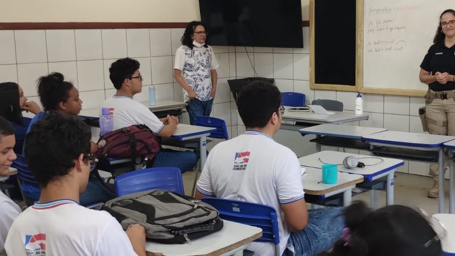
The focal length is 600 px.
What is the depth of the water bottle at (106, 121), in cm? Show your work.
Opposite edges: (102, 107), (101, 136)
Physical size ≈ 20.7 cm
Size in pixels = sqrt((102 - 101)^2 + (136 - 107)^2) = 29 px
Depth = focal length * physical size / size in pixels = 600 * 20.7 / 29 = 428.3 cm
